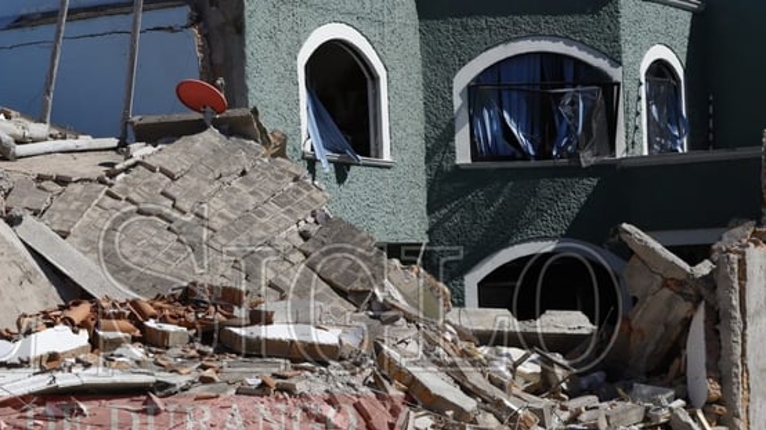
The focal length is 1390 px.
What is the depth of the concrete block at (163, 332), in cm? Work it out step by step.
Opposite edges: (141, 330), (190, 339)
Real size ≈ 36.7 cm
Size in the image = √((190 − 141)² + (339 − 330)²) = 50 px
Distance = focal length × real size ÷ size in the image = 1390 × 36.7 ÷ 50 = 1020.3 cm
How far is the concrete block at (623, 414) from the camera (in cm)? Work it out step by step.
Opposite edges: (604, 415), (647, 409)
Real size ≈ 35.4 cm
Size in the image = √((647 − 604)² + (415 − 409)²) = 43 px
Distance = focal length × real size ÷ size in the image = 1390 × 35.4 ÷ 43 = 1144.3 cm
